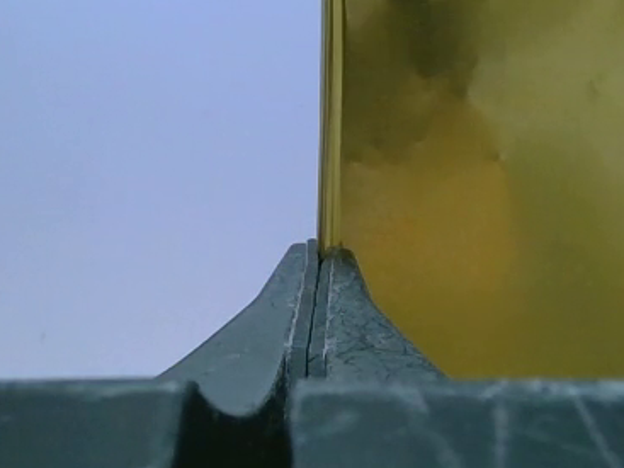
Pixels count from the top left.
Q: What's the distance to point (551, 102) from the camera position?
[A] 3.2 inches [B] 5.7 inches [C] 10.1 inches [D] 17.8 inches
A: [B]
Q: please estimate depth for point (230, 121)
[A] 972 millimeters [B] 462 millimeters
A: [B]
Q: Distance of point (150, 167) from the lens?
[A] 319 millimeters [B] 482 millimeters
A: [B]
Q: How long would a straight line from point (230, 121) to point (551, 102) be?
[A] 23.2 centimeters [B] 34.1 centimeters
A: [B]
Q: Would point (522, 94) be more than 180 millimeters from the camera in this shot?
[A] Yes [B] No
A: [B]
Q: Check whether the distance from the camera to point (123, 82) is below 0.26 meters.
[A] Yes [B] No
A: [B]
